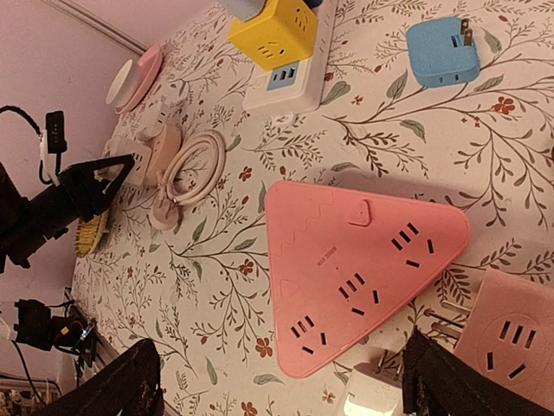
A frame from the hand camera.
Annotating this image, I draw a line starting at the plug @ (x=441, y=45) and ending at the gripper. Does it head right or left?
(A) left
(B) right
A
Could the gripper sweep through the whole left half of the photo and hit the plug?
(A) no
(B) yes
A
